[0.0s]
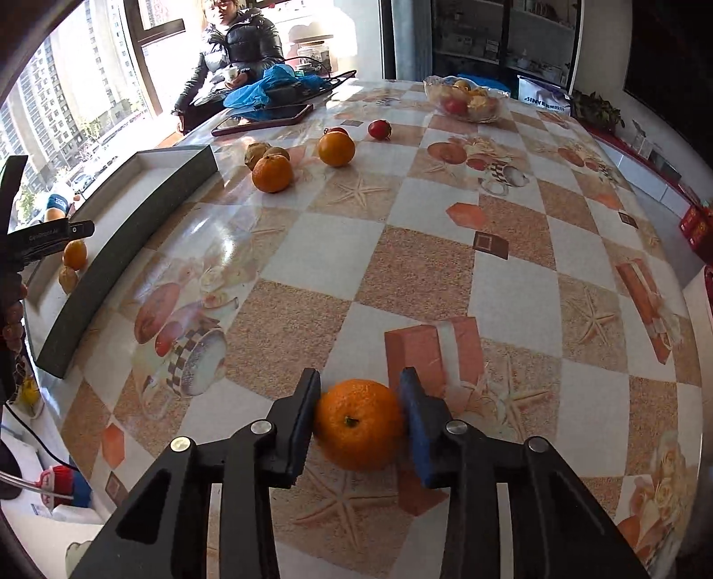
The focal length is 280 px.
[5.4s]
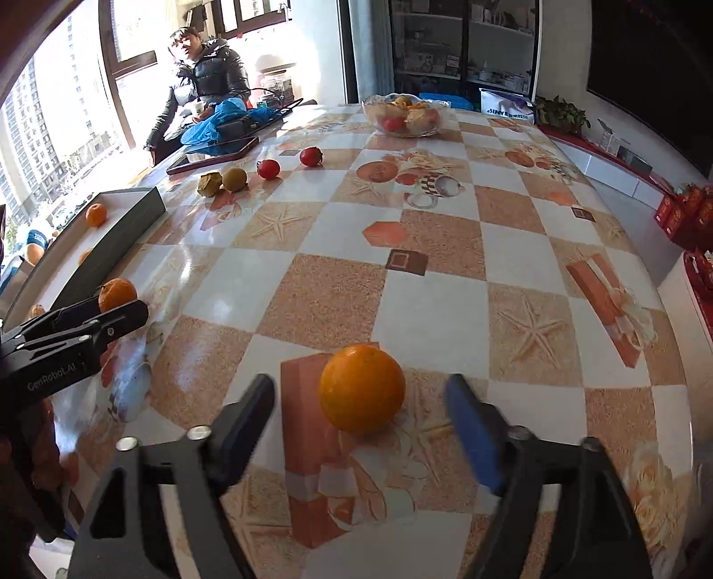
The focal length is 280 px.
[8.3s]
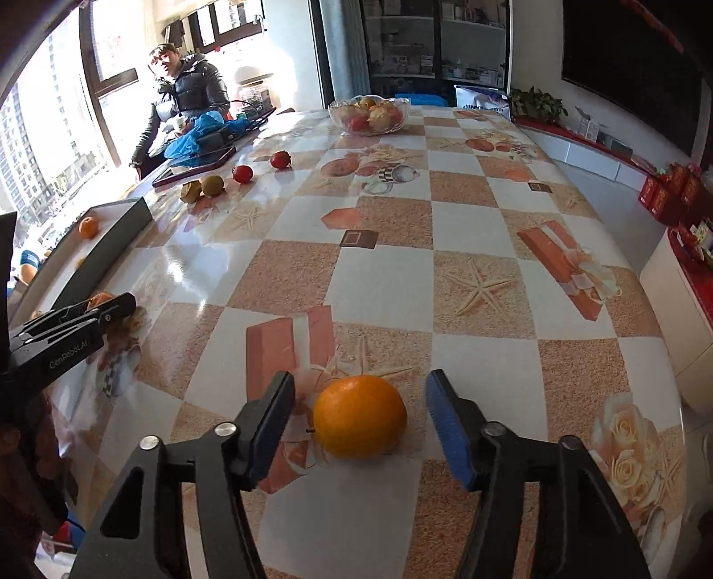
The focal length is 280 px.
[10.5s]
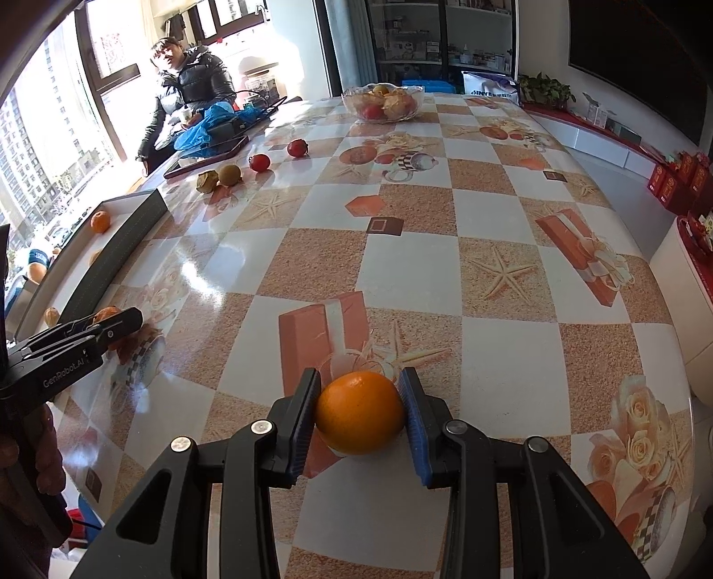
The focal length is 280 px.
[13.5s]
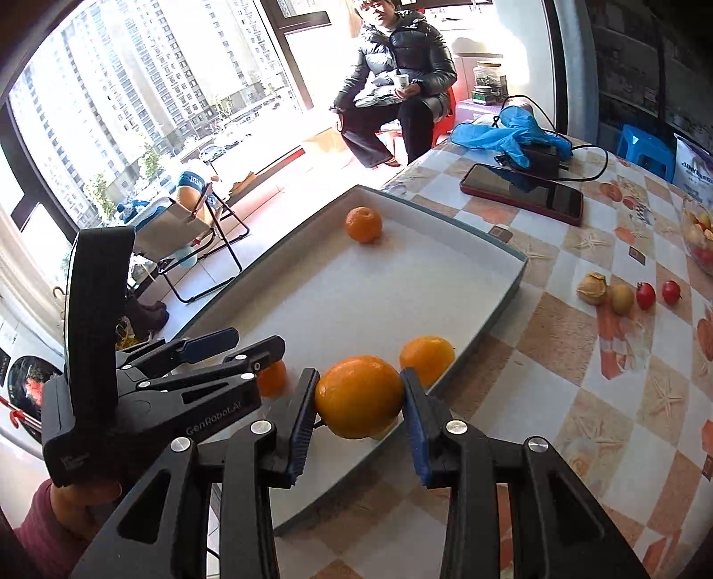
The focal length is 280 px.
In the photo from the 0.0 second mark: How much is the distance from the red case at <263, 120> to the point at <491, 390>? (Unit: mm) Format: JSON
{"value_mm": 429}

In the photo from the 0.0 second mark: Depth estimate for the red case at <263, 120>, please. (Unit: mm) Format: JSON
{"value_mm": 323}

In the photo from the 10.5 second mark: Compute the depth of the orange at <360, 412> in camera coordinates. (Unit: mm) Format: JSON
{"value_mm": 91}

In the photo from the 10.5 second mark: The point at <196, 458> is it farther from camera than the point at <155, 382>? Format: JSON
{"value": false}

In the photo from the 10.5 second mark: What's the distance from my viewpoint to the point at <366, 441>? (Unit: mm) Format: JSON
{"value_mm": 90}

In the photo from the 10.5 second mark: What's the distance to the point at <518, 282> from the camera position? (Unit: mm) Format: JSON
{"value_mm": 151}

